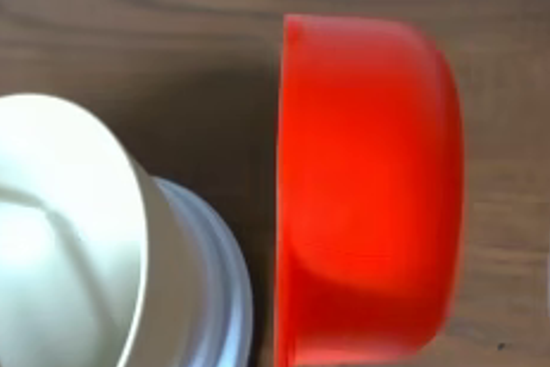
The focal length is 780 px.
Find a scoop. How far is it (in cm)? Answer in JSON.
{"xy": [370, 125], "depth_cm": 9.5}
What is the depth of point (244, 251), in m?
0.375
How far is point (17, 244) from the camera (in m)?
0.379
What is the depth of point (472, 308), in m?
0.320
